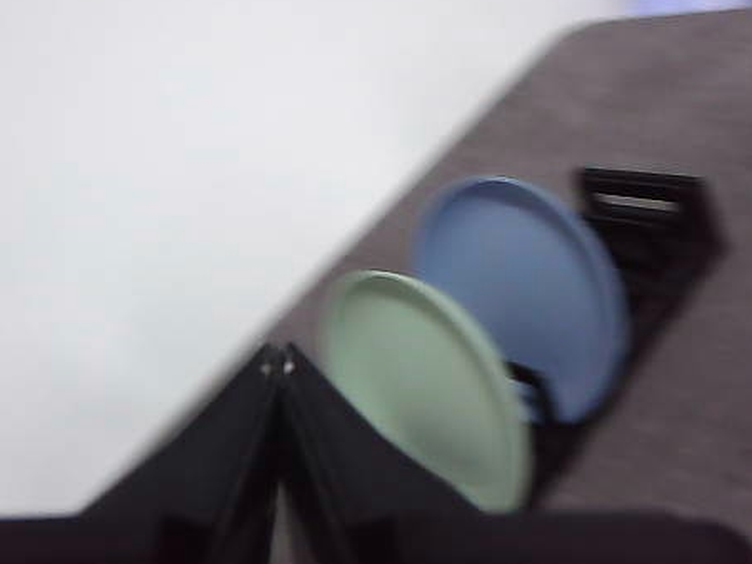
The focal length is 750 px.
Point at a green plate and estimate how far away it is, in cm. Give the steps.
Position in the image: (432, 391)
Endpoints: (334, 284), (529, 478)
Apparent span = sqrt((529 - 334)^2 + (478 - 284)^2) = 275 px
Actual span ≈ 19.5 cm
Depth = focal length * actual span / apparent span = 750 * 19.5 / 275 = 53.2 cm
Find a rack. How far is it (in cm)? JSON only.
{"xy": [649, 224], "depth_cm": 66.2}
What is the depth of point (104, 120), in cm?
77.1
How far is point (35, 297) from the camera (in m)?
0.755
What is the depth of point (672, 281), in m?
0.633
